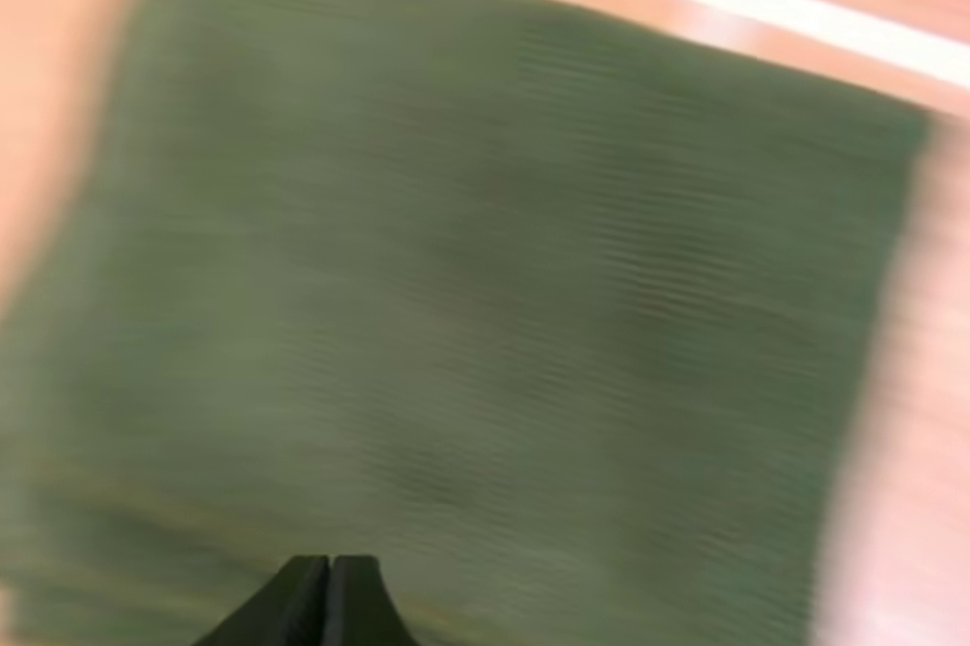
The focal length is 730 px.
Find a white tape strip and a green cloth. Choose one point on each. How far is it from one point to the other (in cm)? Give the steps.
White tape strip: at (961, 64), depth ~ 19.0 cm
Green cloth: at (475, 286), depth ~ 19.2 cm
Difference in the image plane ~ 14.0 cm
Depth difference = 19.2 - 19.0 = 0.2 cm
Distance = sqrt(difference in the image plane**2 + depth difference**2) = sqrt(14.0**2 + 0.2**2) = 14.0 cm
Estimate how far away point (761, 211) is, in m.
0.187
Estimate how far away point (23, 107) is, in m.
0.219
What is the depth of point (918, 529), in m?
0.169
